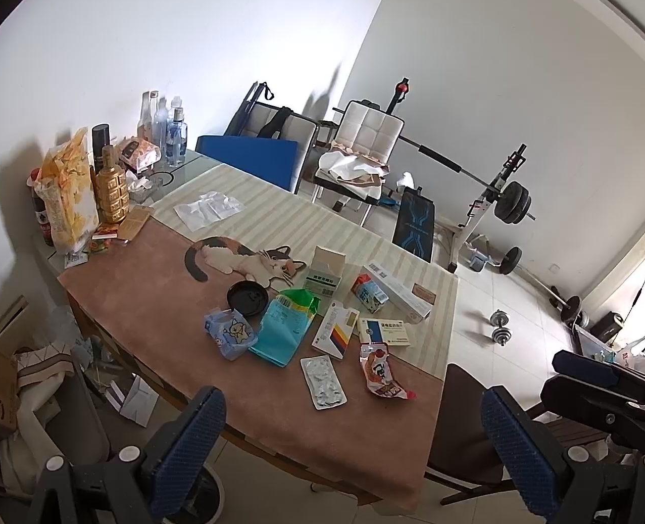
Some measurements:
Prompt: How far does the camera sit from the table at [148, 303]? I need it in m.
Response: Roughly 0.586 m

Prompt: How far is the blue cartoon packet at [231, 333] from me, looking through this camera? I need it in m.
Response: Roughly 0.573 m

Prompt: Which sits closer to the camera, the black lid at [247, 298] or the silver blister pack at [323, 381], in this frame?
Response: The silver blister pack

Prompt: Do you think the red snack wrapper at [383, 374] or the spot at pixel [382, 255] is closer to the camera?
Response: The red snack wrapper at [383, 374]

Prompt: Less than 1.4 m from the camera: is that where the spot at pixel [341, 178] is? (Y/N)
Response: N

Prompt: Say the depth of the gold bottle at [110, 192]. I need it in m.
Response: Roughly 0.635 m

Prompt: Is the teal bag at [285, 326] at less than 1.4 m from the camera? (Y/N)
Response: Y

